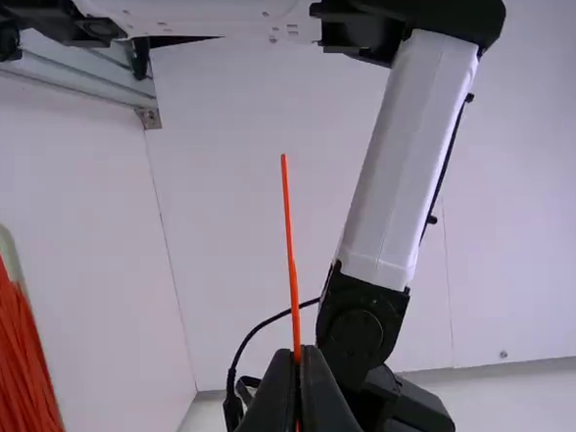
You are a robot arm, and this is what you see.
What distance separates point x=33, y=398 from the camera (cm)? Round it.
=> 43 cm
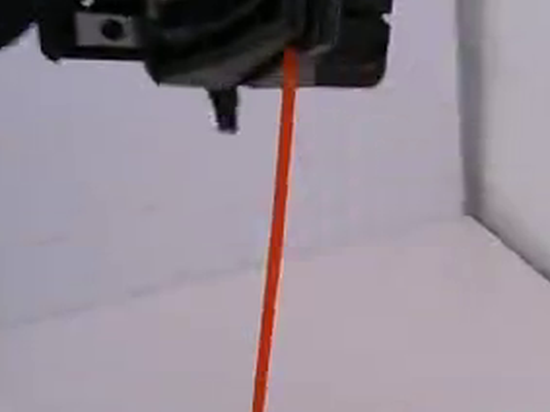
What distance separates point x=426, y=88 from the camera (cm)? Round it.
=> 93 cm
